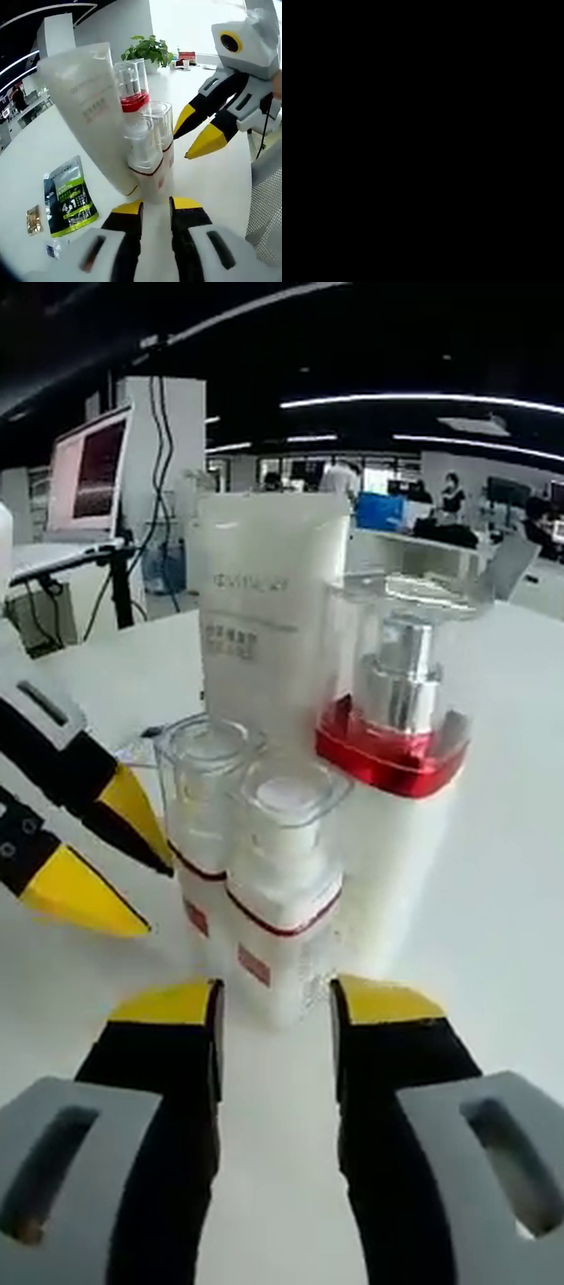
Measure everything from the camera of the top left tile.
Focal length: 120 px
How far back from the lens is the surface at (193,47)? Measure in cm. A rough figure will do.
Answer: around 158 cm
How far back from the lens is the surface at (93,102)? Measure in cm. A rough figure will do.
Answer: around 8 cm
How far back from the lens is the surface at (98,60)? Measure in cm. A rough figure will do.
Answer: around 7 cm
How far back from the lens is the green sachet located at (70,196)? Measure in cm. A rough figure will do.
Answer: around 18 cm
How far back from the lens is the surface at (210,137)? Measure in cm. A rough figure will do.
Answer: around 11 cm
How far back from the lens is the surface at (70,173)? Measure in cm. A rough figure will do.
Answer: around 23 cm
